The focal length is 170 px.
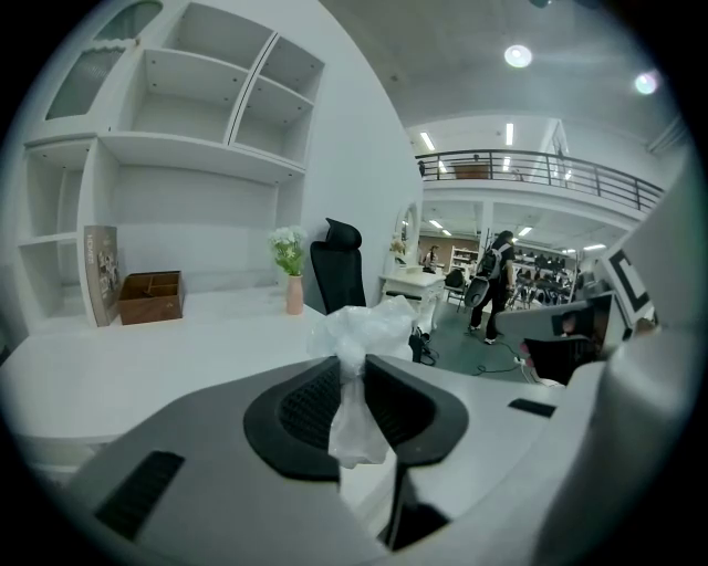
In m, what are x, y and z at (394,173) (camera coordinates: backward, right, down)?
(-1.386, 0.400, -0.982)

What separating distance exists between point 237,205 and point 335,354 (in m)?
0.760

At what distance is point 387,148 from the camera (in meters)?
1.238

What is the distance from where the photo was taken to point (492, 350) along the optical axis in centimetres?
157.3

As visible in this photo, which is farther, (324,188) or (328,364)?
(324,188)

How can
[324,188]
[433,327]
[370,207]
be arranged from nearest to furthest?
[324,188] < [370,207] < [433,327]

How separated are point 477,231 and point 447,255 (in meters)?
1.003

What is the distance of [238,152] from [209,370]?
0.569m

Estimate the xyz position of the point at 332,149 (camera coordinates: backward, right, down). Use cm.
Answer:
(-83.8, -11.2, -75.5)

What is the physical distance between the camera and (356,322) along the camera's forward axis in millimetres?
120

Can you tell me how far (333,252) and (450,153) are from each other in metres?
4.157

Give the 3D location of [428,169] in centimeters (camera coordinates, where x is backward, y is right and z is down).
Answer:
(-339.8, 185.4, -260.8)

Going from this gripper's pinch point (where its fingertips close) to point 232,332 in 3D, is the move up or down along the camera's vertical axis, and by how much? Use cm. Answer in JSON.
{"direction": "down", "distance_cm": 8.6}

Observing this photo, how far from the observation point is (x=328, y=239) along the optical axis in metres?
0.844

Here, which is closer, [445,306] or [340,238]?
[340,238]

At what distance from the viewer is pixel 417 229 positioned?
1964 millimetres

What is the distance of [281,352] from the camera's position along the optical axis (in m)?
0.333

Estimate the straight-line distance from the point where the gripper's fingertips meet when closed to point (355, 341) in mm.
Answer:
11

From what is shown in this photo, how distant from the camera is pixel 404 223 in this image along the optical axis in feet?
5.657

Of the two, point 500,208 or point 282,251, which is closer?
point 282,251

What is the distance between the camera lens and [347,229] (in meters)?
0.989

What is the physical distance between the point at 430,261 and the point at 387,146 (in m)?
3.239

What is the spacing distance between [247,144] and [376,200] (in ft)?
3.223

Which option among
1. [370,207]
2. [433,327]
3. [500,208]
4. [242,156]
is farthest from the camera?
[500,208]

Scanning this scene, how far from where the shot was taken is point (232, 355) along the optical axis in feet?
0.940

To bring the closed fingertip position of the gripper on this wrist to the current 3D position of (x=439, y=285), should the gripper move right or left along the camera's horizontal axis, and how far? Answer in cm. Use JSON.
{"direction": "right", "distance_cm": 101.9}

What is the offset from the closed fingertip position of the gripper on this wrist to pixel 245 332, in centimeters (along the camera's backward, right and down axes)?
(-26.7, -28.3, 8.7)
